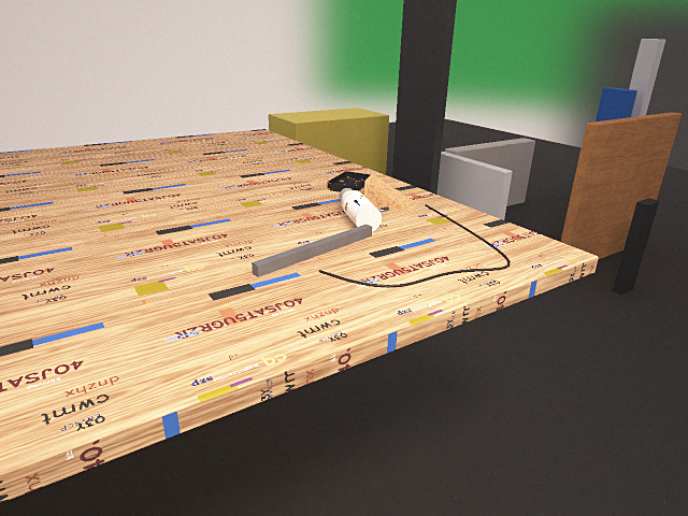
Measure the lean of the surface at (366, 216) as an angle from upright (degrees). 1
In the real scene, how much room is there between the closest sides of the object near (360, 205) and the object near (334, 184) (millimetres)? 81
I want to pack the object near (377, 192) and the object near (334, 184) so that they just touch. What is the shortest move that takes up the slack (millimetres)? 43
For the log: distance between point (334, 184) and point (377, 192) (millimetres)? 132
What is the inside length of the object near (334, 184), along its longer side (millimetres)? 101
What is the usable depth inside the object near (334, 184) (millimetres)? 14
